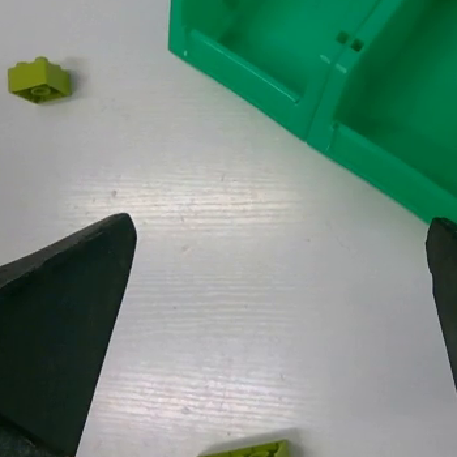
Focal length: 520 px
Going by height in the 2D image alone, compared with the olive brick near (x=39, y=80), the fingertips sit lower.
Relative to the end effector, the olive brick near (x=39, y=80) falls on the left.
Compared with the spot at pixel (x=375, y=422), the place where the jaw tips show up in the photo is higher.
